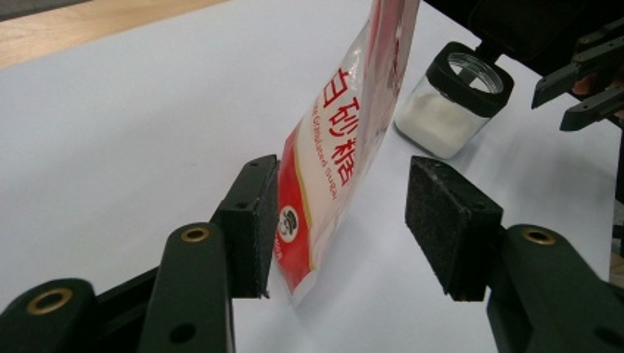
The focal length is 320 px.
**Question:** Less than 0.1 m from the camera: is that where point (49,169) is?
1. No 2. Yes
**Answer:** 1

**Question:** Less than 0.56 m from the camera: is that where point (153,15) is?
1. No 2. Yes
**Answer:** 2

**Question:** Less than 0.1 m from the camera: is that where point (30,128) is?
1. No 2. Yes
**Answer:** 1

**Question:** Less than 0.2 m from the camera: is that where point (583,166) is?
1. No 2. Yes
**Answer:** 1

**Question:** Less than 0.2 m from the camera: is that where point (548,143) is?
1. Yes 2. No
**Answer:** 2

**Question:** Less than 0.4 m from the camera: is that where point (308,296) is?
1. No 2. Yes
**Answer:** 2

